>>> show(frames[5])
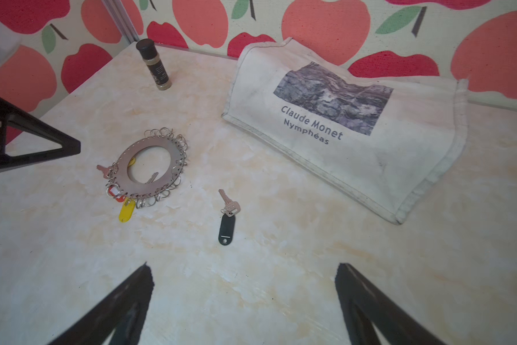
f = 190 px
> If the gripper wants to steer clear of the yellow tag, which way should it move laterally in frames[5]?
right
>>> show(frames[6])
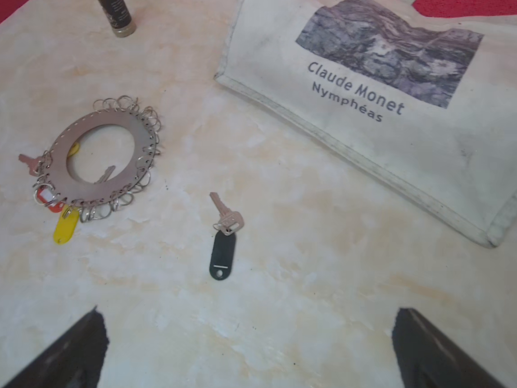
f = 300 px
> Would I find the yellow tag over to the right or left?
left
